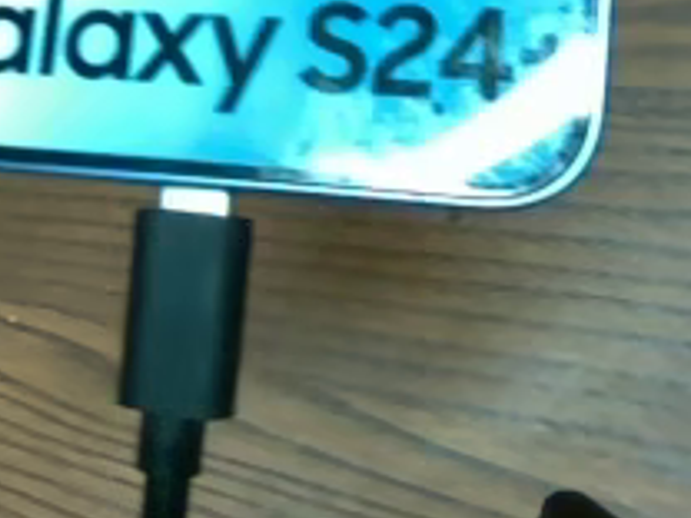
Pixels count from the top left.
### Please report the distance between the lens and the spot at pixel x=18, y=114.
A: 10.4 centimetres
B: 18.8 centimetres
A: 10.4 centimetres

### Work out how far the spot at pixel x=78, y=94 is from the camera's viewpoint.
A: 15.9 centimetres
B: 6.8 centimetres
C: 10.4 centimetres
C: 10.4 centimetres

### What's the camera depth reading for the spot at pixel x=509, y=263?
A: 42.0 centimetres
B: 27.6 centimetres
B: 27.6 centimetres

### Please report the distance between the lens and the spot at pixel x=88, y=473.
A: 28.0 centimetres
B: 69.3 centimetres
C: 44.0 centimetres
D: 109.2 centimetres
A: 28.0 centimetres

